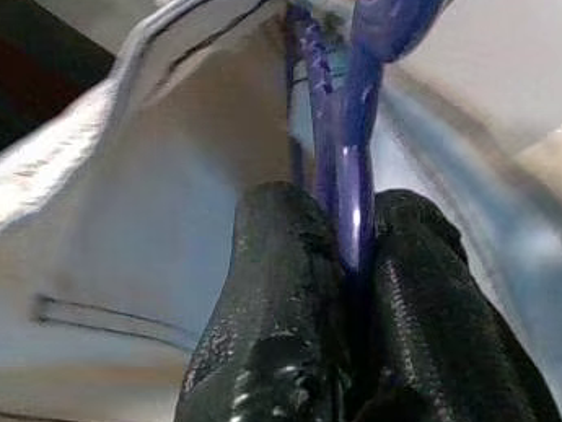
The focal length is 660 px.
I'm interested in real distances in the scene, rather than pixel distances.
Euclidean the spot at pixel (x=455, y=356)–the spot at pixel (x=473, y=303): 8 mm.
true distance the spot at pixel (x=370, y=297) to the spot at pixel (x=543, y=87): 372 mm.
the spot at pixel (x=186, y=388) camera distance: 65 mm.
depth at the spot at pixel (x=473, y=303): 69 mm.
